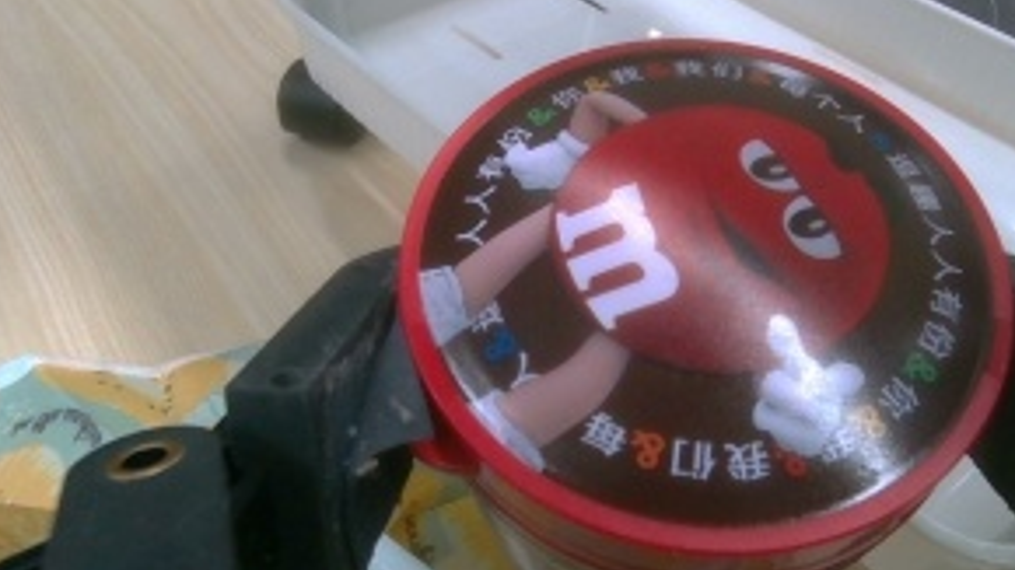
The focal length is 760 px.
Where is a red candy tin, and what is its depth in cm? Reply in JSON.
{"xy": [705, 309], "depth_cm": 7.7}
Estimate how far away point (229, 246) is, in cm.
29.8
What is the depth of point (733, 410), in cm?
7.2
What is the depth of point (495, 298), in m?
0.078
